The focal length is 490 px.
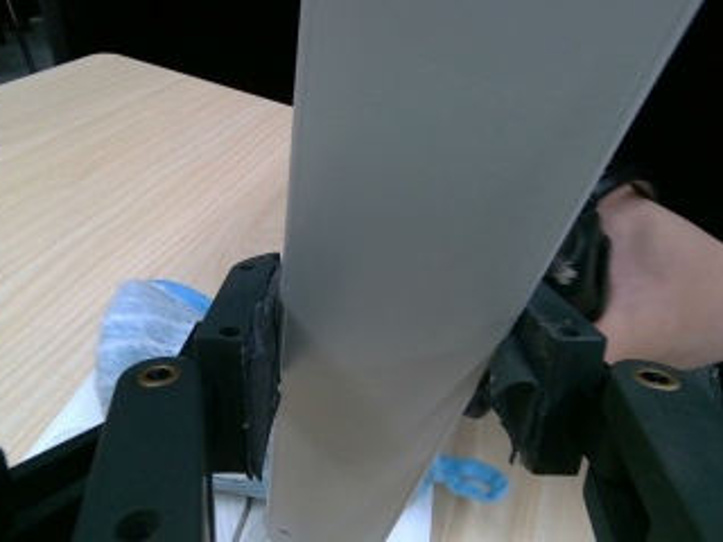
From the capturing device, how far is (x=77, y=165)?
0.386m

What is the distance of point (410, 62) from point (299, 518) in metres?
0.150

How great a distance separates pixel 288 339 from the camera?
96 mm

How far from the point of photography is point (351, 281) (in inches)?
3.33

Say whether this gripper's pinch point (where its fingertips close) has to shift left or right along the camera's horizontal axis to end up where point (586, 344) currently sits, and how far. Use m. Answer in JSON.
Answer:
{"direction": "right", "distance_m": 0.030}

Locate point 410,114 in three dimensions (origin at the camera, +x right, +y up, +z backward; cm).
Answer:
(0.6, 2.1, -6.6)

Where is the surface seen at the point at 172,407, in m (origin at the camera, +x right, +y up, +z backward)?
(-0.024, -0.018, -0.062)

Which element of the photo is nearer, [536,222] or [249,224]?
[536,222]

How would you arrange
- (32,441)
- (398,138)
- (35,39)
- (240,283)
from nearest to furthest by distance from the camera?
(398,138), (240,283), (32,441), (35,39)

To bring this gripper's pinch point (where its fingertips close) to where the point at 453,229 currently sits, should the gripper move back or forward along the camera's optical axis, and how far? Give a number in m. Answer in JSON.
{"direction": "back", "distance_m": 0.038}

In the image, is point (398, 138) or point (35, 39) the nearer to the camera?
point (398, 138)

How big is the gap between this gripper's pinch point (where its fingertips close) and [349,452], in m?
0.040

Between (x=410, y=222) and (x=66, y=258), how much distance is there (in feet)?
0.994

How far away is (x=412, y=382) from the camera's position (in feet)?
0.319

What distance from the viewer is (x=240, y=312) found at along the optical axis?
80mm

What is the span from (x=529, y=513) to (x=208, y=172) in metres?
0.334

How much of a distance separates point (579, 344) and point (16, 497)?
0.261ft

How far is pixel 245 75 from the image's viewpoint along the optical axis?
46.83 inches

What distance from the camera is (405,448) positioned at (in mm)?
118

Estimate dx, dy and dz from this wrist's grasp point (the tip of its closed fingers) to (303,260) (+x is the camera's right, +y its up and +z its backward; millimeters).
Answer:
(-14, 9, 30)

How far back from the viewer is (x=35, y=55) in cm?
187.6

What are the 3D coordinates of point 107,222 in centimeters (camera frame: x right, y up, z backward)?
(-18.0, 3.4, -33.8)

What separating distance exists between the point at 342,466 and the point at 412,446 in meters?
0.023

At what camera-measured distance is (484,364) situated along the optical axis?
9.4 centimetres

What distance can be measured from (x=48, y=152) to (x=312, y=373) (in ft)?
1.329

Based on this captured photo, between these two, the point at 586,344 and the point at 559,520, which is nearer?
the point at 586,344

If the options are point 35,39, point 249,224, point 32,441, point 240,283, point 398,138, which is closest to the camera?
point 398,138
